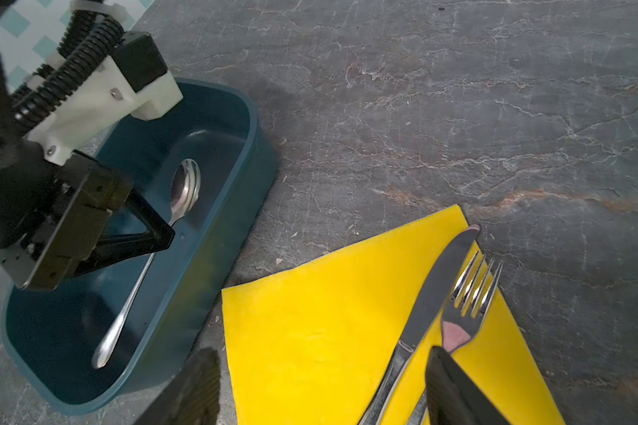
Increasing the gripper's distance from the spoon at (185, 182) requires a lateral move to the right.
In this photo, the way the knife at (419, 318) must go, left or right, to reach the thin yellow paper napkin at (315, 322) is left.
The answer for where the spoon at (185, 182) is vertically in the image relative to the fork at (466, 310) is up.
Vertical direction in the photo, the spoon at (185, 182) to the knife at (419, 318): down.
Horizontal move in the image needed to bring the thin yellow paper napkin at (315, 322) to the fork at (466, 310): right.
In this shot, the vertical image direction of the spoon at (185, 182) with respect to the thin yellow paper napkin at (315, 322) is up.
